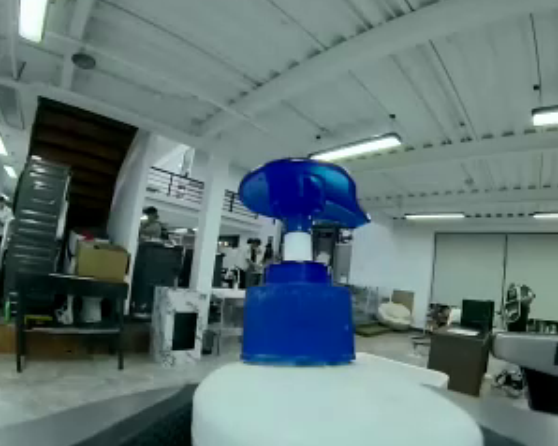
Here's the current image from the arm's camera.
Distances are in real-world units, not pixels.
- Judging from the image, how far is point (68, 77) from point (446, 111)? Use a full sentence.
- Measured point to point, point (68, 77) and point (446, 111) are 3.85 m apart.
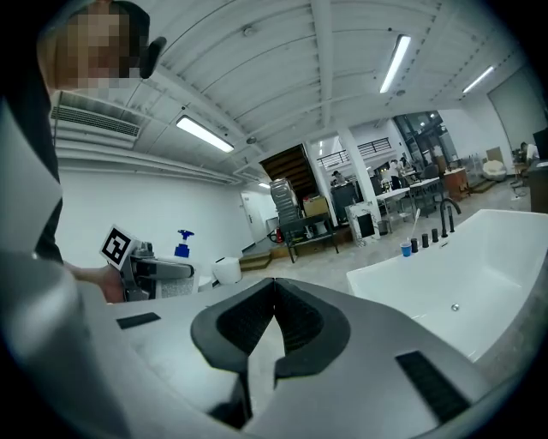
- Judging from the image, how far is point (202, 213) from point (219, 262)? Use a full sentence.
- Measured point to point, point (202, 213) and point (219, 262) are 1.29 m apart.
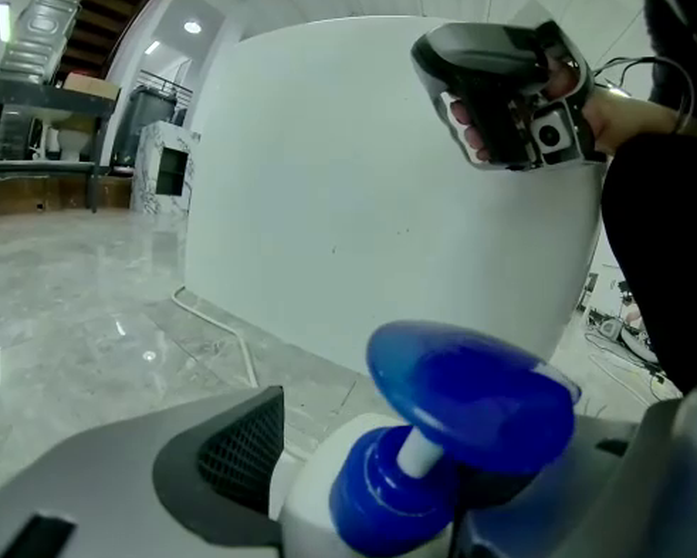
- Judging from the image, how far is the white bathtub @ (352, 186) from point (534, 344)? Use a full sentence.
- Measured point to point, the white bathtub @ (352, 186) and point (534, 344) are 0.32 m apart.
